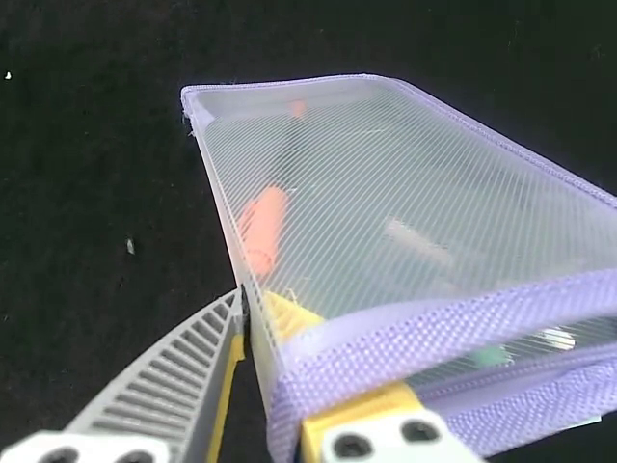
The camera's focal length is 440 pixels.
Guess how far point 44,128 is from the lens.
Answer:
roughly 24.2cm
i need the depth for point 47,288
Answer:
roughly 23.8cm
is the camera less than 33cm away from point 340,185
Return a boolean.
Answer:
true
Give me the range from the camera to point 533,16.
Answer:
roughly 30.3cm
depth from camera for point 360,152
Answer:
roughly 24.2cm
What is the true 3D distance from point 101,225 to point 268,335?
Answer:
roughly 17.5cm
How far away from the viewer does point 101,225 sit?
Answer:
roughly 24.3cm
